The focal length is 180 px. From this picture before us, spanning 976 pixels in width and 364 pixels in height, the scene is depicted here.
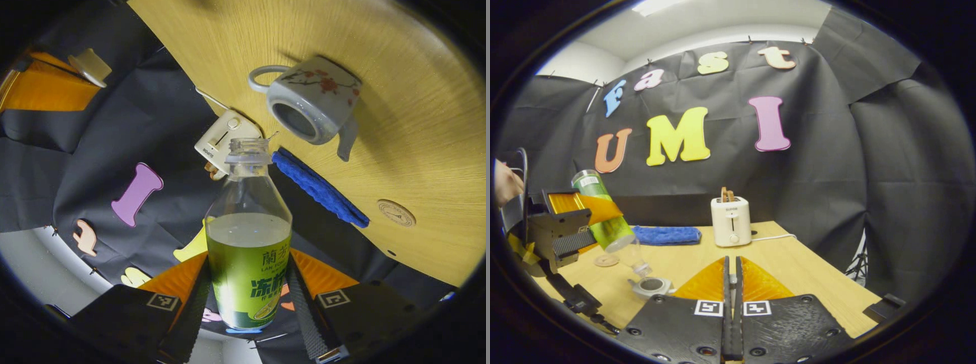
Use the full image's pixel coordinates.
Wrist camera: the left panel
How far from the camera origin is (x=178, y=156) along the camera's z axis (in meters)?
0.64

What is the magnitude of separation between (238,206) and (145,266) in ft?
2.85

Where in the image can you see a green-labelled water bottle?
(249, 253)

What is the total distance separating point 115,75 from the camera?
48.4cm

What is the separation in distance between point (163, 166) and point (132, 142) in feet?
0.61

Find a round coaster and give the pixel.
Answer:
(396, 213)

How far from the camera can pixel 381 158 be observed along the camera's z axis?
0.587ft

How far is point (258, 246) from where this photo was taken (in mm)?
93

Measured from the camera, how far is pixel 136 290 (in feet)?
0.21

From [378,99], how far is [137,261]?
3.324 feet

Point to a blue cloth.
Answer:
[318, 188]

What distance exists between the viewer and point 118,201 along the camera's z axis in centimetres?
64.5

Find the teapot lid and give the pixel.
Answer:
(89, 66)

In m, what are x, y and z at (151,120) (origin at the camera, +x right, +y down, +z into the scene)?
(-0.360, -0.273, 0.598)

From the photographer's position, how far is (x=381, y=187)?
23.5 centimetres

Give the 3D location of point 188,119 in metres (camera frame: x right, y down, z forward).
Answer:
(-0.207, -0.272, 0.622)

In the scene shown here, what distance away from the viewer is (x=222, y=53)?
0.20m

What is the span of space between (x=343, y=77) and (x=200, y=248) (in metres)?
0.69

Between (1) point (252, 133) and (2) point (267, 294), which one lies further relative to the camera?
(1) point (252, 133)

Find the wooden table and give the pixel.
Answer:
[418,114]

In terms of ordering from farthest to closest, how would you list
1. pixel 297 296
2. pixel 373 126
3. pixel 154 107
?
pixel 154 107
pixel 373 126
pixel 297 296

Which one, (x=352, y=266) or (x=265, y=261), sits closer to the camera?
(x=265, y=261)
